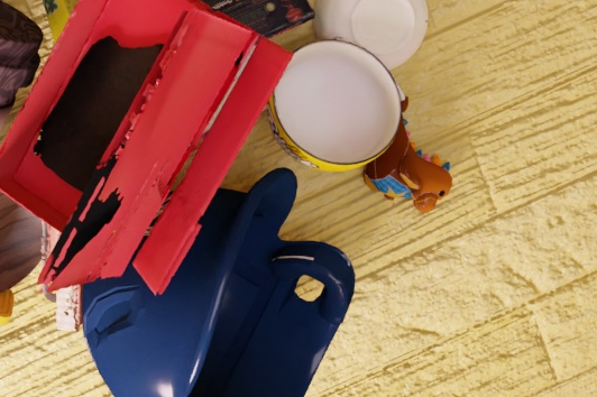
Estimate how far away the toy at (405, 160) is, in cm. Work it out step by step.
Opposite edges: (386, 149), (446, 194)
Real size ≈ 7.3 cm
Size in the image = √((446 − 386)² + (194 − 149)²) = 75 px
Focal length ≈ 1030 px
Depth = focal length × real size / size in the image = 1030 × 7.3 / 75 = 100.3 cm
